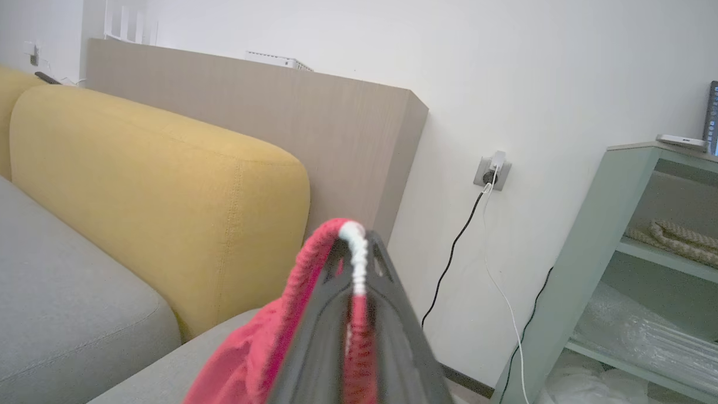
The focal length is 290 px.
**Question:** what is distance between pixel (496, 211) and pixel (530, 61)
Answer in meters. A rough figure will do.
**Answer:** 0.45 meters

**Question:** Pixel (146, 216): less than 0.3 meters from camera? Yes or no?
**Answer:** No

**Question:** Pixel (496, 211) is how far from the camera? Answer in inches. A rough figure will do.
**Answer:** 35 inches

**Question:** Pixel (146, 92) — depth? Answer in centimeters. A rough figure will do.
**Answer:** 105 centimeters

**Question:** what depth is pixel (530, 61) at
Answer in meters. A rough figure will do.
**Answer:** 0.86 meters

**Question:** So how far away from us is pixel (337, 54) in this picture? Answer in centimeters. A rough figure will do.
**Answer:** 108 centimeters

